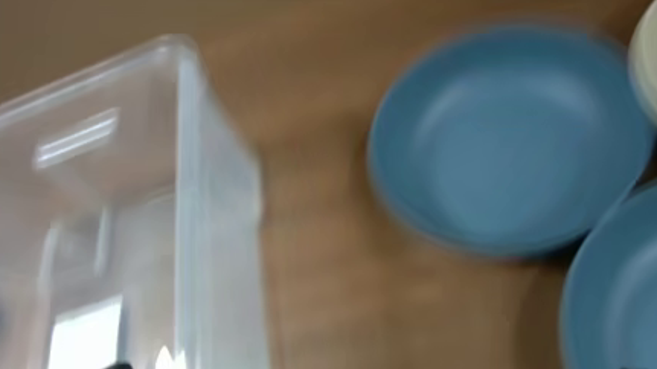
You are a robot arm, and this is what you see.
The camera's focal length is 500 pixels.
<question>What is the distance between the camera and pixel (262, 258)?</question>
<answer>In camera coordinates, pixel (262, 258) has a depth of 421 millimeters.</answer>
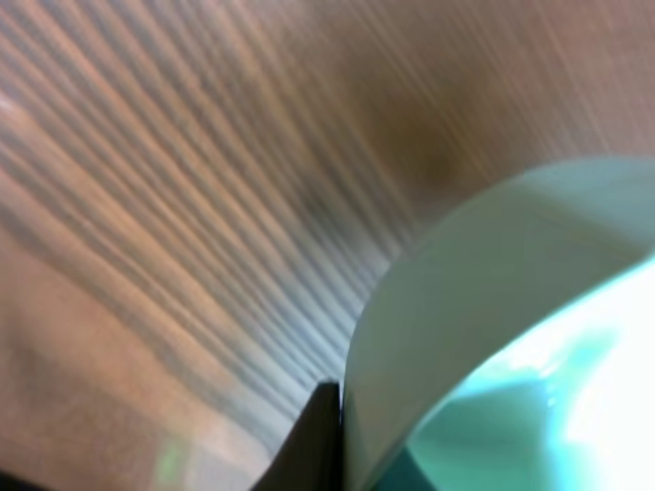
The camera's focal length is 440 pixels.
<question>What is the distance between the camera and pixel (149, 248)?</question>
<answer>In camera coordinates, pixel (149, 248) has a depth of 157 millimeters.</answer>
